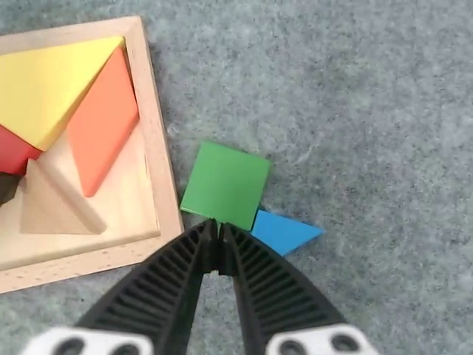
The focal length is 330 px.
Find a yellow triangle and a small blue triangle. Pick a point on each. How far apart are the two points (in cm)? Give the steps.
Yellow triangle: at (45, 81), depth ≈ 16.3 cm
Small blue triangle: at (281, 233), depth ≈ 16.0 cm
Offset across the image ≈ 13.6 cm
Depth offset = 16.3 - 16.0 = 0.3 cm
Total distance = √(offset across the image² + depth offset²) = √(13.6² + 0.3²) = 13.6 cm
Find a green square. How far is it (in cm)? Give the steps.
Location: (225, 186)
Edge pixels: (191, 174), (261, 196)
Apparent size = √((261 - 191)² + (196 - 174)²) = 73 px
Physical size ≈ 3.5 cm
Distance from the camera = focal length × physical size / apparent size = 330 × 3.5 / 73 = 15.8 cm
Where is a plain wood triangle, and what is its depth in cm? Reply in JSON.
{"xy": [49, 211], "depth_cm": 16.1}
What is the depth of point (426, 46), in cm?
18.8
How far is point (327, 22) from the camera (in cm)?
18.6
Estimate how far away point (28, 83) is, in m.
0.162
